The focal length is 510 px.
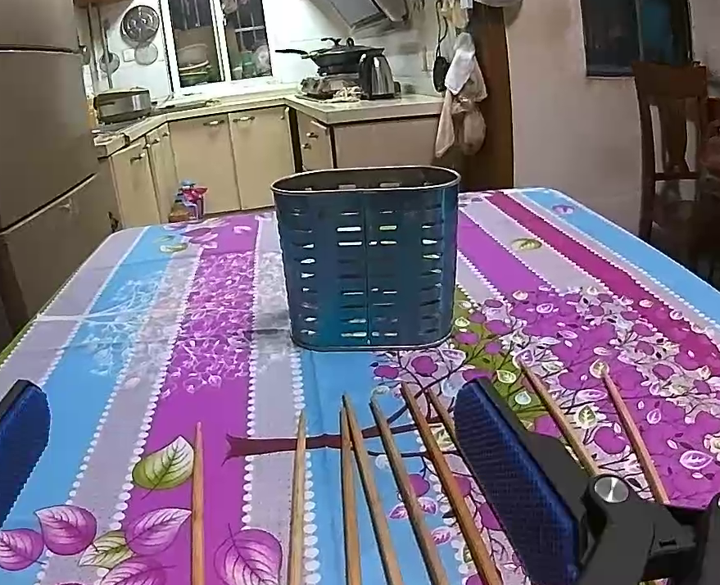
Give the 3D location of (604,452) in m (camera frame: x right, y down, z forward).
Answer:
(0.171, 0.110, 0.304)

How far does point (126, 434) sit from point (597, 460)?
33.5 cm

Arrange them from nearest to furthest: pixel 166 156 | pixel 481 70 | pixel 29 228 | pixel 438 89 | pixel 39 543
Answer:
1. pixel 39 543
2. pixel 29 228
3. pixel 481 70
4. pixel 438 89
5. pixel 166 156

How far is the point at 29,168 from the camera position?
84.5cm

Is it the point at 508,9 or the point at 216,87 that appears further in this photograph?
the point at 216,87

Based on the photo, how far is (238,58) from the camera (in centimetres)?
334.4

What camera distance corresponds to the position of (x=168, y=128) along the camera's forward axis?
2935 millimetres

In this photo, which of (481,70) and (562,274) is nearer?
(562,274)

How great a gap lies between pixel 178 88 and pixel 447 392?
354.7cm

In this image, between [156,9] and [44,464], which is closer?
[44,464]

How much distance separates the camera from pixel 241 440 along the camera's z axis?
0.340 metres

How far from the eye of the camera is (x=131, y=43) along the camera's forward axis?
2.966 metres

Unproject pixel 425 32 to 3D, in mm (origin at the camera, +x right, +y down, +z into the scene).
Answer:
(343, -1145, 2052)

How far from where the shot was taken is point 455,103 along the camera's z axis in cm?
163.7

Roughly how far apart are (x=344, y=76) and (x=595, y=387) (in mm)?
2141

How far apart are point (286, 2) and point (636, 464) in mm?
3693

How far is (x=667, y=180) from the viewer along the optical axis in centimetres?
179.9

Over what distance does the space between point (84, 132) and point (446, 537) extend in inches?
51.25

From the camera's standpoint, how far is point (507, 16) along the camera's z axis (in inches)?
56.76

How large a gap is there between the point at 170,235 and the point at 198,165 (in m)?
2.532

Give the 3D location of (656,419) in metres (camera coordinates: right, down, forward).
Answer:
(0.227, 0.098, 0.323)

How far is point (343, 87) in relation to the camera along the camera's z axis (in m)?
2.191

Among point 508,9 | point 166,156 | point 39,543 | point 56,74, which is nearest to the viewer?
point 39,543
